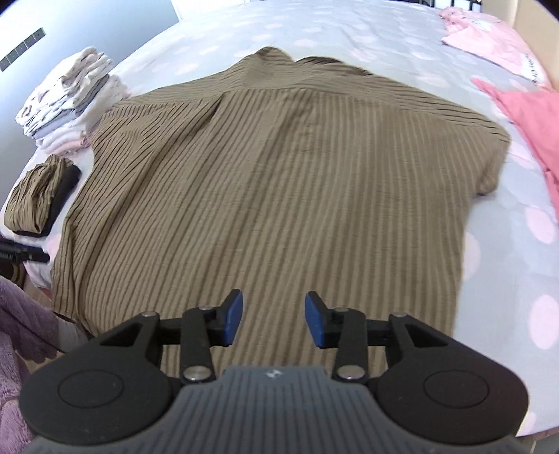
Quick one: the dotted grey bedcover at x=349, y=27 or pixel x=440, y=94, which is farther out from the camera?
The dotted grey bedcover at x=349, y=27

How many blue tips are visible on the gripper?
There are two blue tips visible on the gripper.

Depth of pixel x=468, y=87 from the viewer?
Approximately 15.8 in

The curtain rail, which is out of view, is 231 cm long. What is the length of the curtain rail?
The curtain rail is 231 cm long.

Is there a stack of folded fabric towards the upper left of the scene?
Yes, there is.

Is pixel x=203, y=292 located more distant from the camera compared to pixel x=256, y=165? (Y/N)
N

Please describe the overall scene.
A brown striped garment or cloth is spread out over a pale, spotted bedcover. Folded fabrics are stacked at the upper left, and pink fabric lies along the right side. A black gripper reaches in from the bottom of the view.

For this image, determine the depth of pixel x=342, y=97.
Approximately 15.3 in

